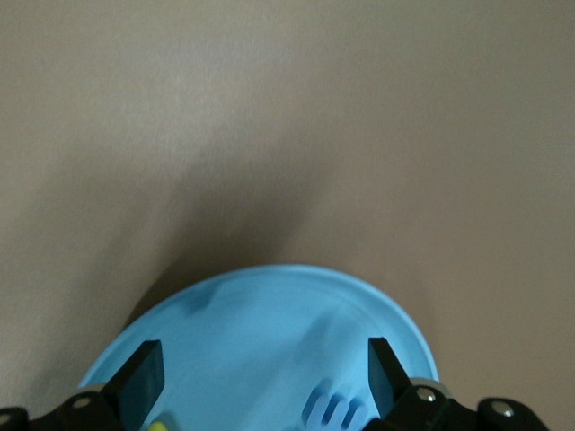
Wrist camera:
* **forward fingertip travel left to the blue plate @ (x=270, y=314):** 2.4 centimetres
